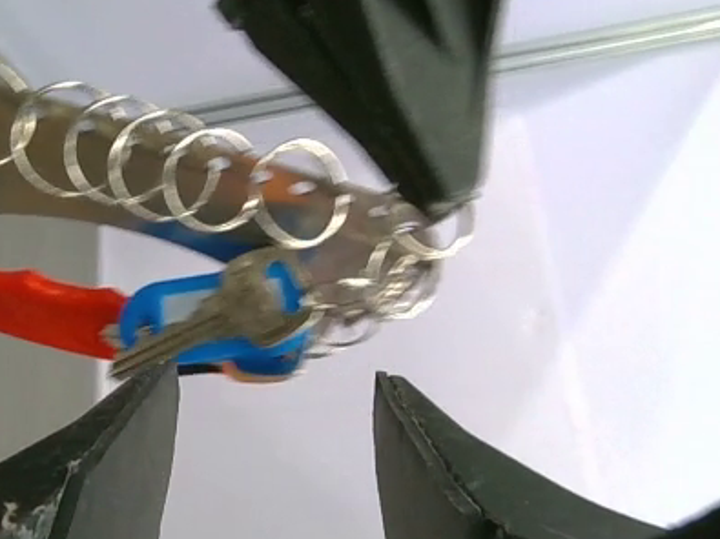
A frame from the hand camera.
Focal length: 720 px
<question>Need the closer of the surface at x=90, y=13 and the surface at x=509, y=102 to the camera.</question>
<answer>The surface at x=90, y=13</answer>
<question>Can you tell if the surface at x=126, y=259 is closer to the camera than the surface at x=649, y=368?</question>
<answer>No</answer>
<question>How far does the camera sit from the surface at x=303, y=397 in centimeters?</question>
<answer>~87.2 cm</answer>
<question>Distance from camera to the surface at x=569, y=272: does it exceed 200 cm?</question>
<answer>No</answer>
<question>the depth at the surface at x=57, y=48 in centimeters?</question>
<answer>~85.5 cm</answer>
